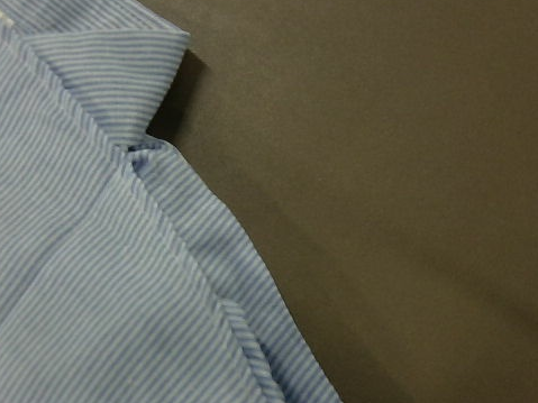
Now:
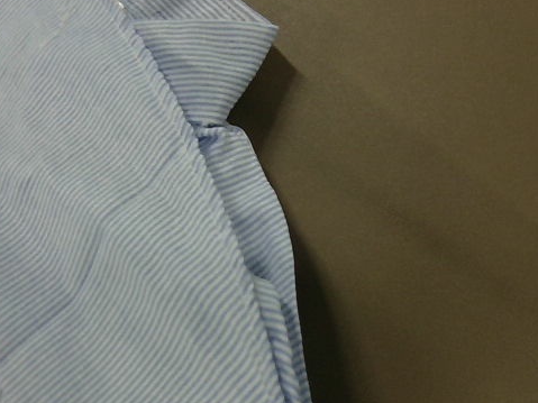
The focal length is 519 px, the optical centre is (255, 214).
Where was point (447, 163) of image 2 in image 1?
[466, 276]
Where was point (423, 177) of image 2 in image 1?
[436, 294]
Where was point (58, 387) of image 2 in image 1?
out of view
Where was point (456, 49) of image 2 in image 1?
[471, 135]
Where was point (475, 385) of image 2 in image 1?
out of view
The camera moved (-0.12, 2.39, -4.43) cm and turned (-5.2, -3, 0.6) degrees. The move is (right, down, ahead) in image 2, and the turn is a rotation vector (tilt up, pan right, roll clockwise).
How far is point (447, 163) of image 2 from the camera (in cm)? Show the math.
Match in image 1: (466, 276)
Lens distortion: small
Corrected for the turn = (466, 276) rotated by (5.2, 3, -0.6) degrees = (497, 227)
Shift in y = 227 - 163 = 64 px
Pixels from centre = 227 - 214 = 13 px
Depth = (focal length * move down - pixels from centre * move ahead) / shift = (519 * 2.39 - 13 * (-4.43)) / 64 = (1240.41 - (-57.59)) / 64 = 1298 / 64 = 20.3 cm
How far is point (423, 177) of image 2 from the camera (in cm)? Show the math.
Match in image 1: (436, 294)
Lens distortion: small
Corrected for the turn = (436, 294) rotated by (5.2, 3, -0.6) degrees = (466, 245)
Shift in y = 245 - 177 = 68 px
Pixels from centre = 245 - 214 = 31 px
Depth = (focal length * move down - pixels from centre * move ahead) / shift = (519 * 2.39 - 31 * (-4.43)) / 68 = (1240.41 - (-137.33)) / 68 = 1377.74 / 68 = 20.3 cm
